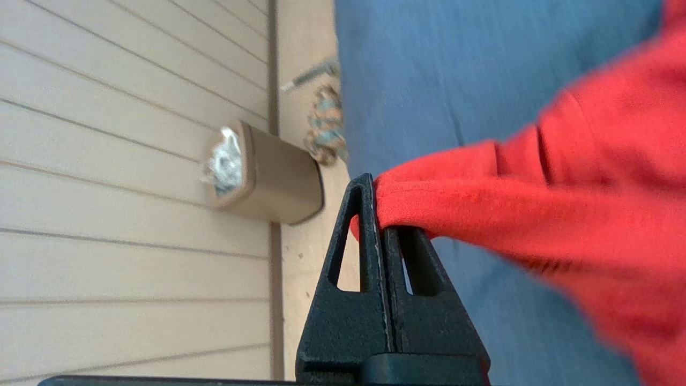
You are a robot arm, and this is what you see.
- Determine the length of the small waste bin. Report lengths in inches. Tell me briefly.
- Probably 14.6 inches.
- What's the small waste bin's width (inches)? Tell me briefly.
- 10.3 inches or so.
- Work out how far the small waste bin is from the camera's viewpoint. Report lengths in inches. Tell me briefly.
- Around 37.7 inches.
